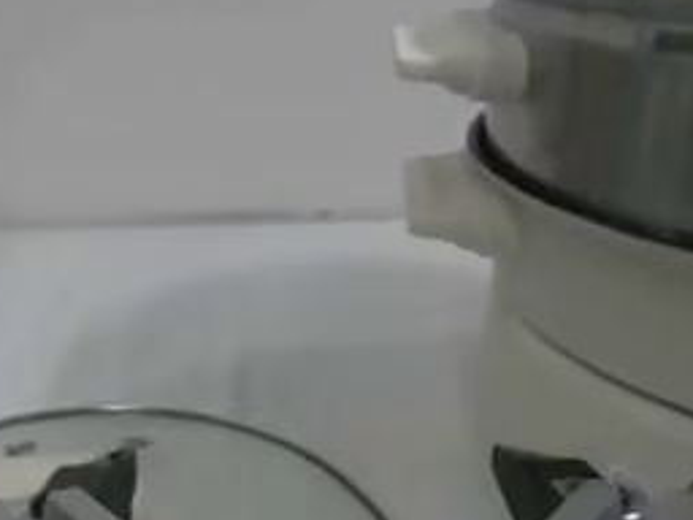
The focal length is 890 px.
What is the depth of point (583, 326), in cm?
31.0
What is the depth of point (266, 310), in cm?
57.0
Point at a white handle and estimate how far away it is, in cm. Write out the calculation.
Position in the image: (458, 50)
Edge pixels: (393, 54), (526, 54)
Size in pixels = 526 - 393 = 133 px
Real size ~ 4.8 cm
Distance = focal length * real size / size in pixels = 890 * 4.8 / 133 = 32.1 cm
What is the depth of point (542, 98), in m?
0.30
